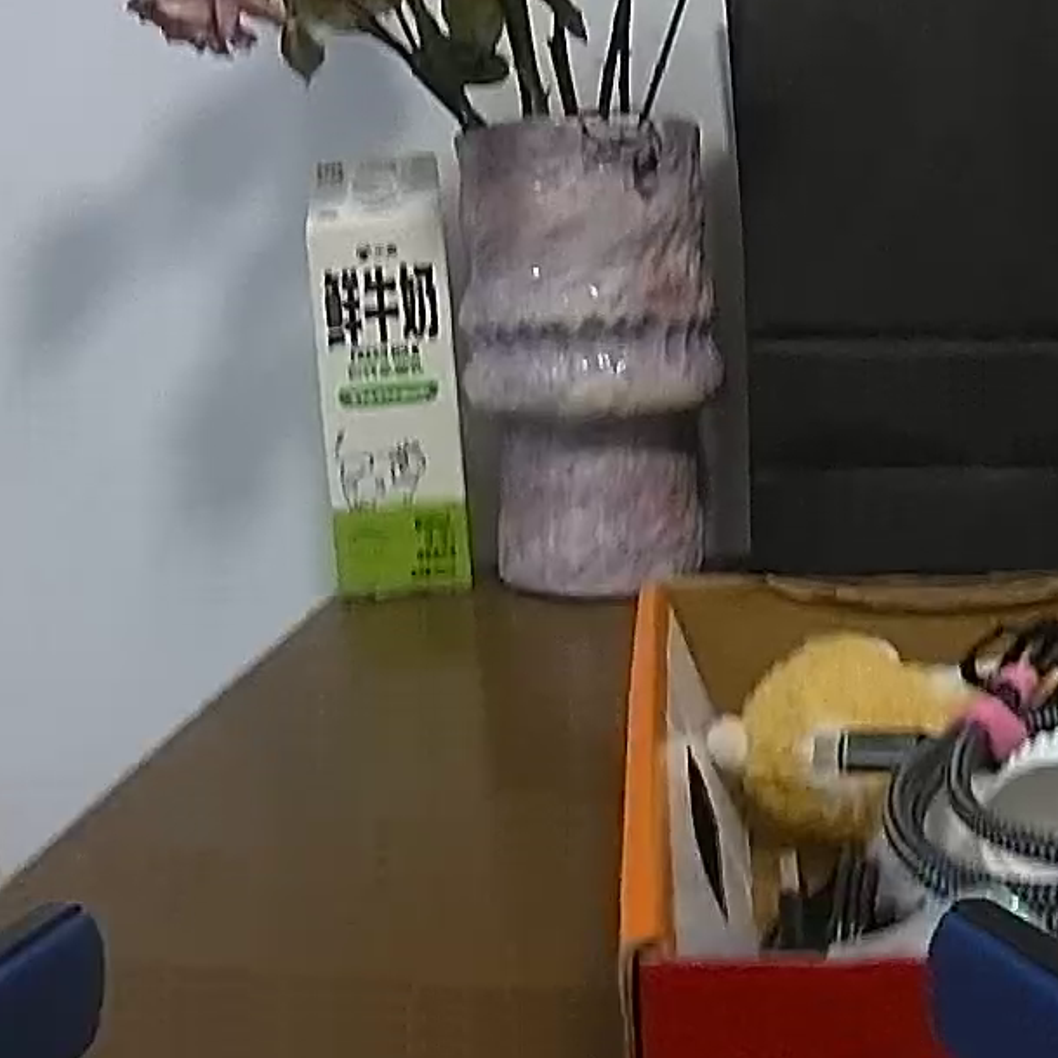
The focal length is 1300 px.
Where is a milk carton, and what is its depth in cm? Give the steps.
Location: (377, 263)
Opposite edges: (320, 381), (453, 370)
Span in the image = sqrt((453 - 320)^2 + (381 - 370)^2) = 133 px
Actual span ≈ 7.1 cm
Depth = focal length * actual span / span in the image = 1300 * 7.1 / 133 = 69.4 cm
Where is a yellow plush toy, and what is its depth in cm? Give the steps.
Location: (833, 687)
Opposite edges: (763, 821), (889, 644)
Span in the image = sqrt((889 - 763)^2 + (821 - 644)^2) = 217 px
Actual span ≈ 6.2 cm
Depth = focal length * actual span / span in the image = 1300 * 6.2 / 217 = 37.1 cm
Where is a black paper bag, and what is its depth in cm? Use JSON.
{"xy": [985, 146], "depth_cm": 57.3}
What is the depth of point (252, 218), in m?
0.769
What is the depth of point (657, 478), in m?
0.657
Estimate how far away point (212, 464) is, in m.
0.817
